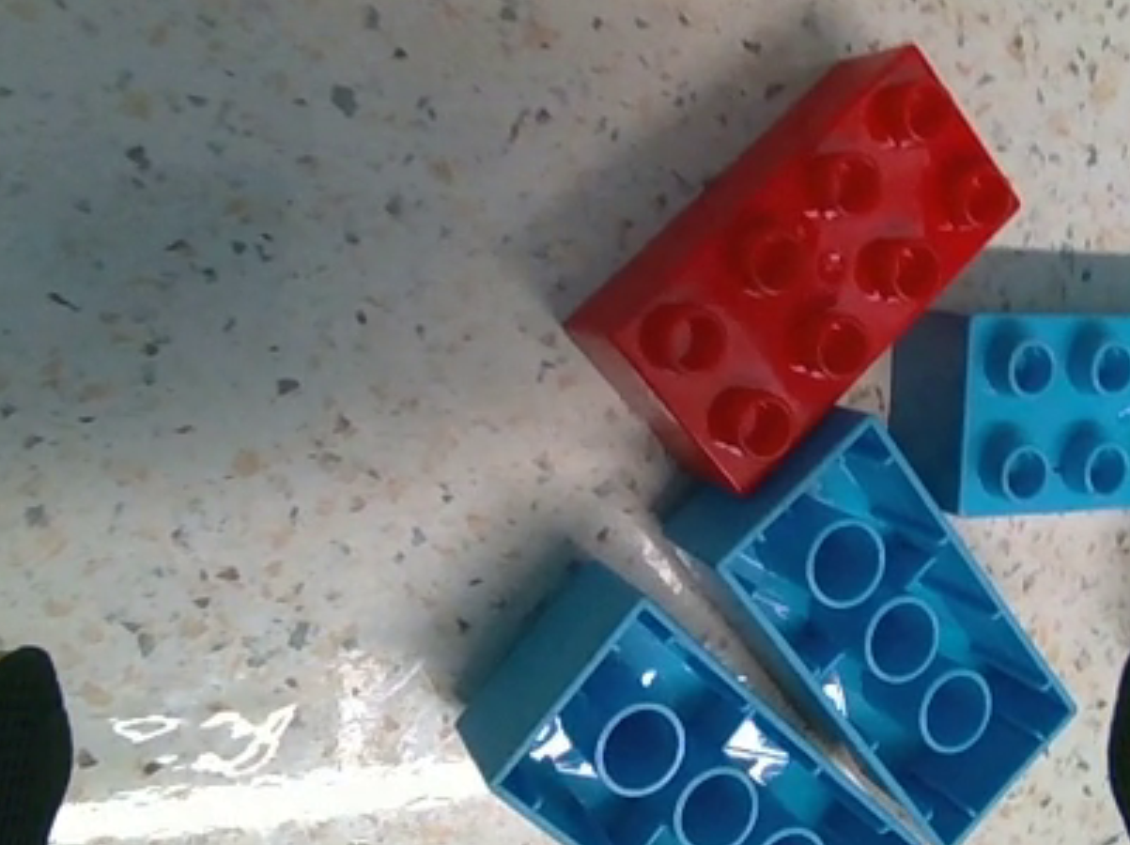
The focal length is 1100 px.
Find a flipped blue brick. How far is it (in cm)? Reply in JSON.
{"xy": [694, 787], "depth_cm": 15.0}
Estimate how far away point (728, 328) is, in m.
0.151
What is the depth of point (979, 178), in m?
0.161
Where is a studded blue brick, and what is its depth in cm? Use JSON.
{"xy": [1097, 407], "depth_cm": 17.4}
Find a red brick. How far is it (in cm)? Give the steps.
Position in the image: (801, 266)
Edge pixels: (721, 174), (888, 350)
Span in pixels = √((888 − 721)² + (350 − 174)²) = 243 px
True span ≈ 3.5 cm
Depth = focal length × true span ÷ span in pixels = 1100 × 3.5 ÷ 243 = 15.8 cm
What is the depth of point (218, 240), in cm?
14.6
